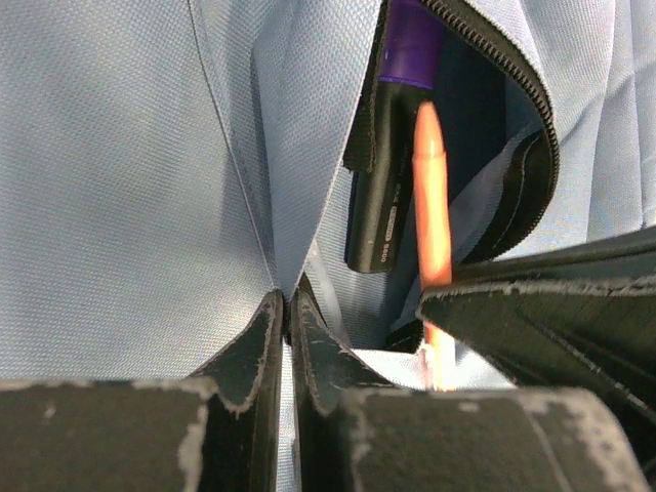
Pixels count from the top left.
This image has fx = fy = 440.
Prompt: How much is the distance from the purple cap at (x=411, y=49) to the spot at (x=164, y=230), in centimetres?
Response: 9.8 cm.

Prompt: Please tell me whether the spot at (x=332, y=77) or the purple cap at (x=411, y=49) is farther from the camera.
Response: The purple cap at (x=411, y=49).

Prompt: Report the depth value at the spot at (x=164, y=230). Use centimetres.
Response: 13.6 cm.

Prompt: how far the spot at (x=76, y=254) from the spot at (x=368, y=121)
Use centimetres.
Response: 9.7 cm.

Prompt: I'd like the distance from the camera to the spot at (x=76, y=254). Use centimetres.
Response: 12.0 cm.

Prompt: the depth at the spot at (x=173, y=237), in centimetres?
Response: 13.8 cm.

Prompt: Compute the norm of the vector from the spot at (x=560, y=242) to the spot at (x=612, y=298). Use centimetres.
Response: 13.1 cm.

